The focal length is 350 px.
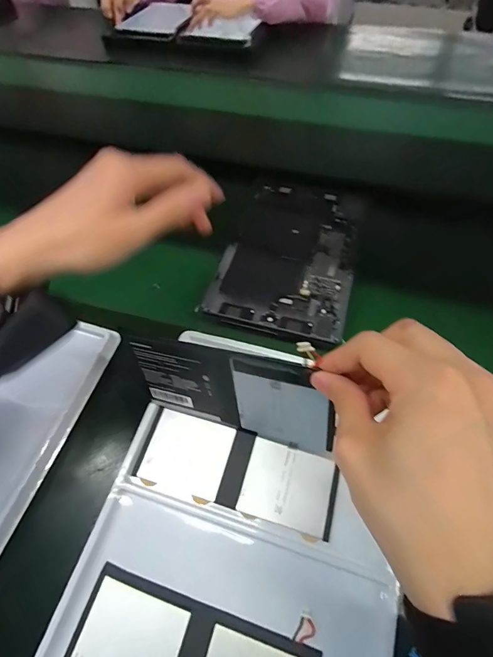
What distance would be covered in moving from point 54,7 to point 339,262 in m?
1.336

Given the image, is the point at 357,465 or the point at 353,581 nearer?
the point at 357,465

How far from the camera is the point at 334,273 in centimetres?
44.2

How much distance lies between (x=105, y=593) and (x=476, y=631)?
1.184ft

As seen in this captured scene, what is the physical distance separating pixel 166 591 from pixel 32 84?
40.38 inches

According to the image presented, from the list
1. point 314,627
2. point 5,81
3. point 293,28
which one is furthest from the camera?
point 293,28

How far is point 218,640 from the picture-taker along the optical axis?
0.842 ft

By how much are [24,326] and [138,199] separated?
117 millimetres

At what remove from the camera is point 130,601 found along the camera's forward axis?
358mm

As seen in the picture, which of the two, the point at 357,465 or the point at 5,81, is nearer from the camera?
the point at 357,465

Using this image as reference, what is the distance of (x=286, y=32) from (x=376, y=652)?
45.82 inches

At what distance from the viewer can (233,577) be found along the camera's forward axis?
0.278m

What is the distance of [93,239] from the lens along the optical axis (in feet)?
0.798

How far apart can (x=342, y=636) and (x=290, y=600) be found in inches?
1.60

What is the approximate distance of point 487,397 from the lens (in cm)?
15.0

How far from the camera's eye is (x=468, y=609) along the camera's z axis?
0.132 m

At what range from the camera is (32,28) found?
1084 millimetres

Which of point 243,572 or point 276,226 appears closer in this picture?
point 243,572

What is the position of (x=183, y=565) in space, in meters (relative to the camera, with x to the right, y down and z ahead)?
(-0.051, 0.191, 0.284)

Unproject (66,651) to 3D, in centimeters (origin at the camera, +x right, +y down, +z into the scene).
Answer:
(-12.9, 23.3, 25.5)

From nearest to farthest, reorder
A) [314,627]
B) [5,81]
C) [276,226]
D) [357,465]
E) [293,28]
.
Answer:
[357,465]
[314,627]
[276,226]
[5,81]
[293,28]

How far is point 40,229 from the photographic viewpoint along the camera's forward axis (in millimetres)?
246

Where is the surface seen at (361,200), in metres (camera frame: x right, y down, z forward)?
(0.168, -0.187, 0.516)
